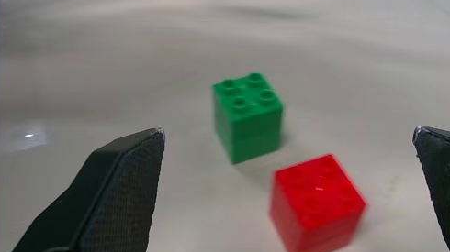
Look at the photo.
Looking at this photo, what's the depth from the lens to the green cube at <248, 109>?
About 18.8 centimetres

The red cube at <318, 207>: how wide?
About 4.2 centimetres

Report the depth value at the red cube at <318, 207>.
About 14.8 centimetres

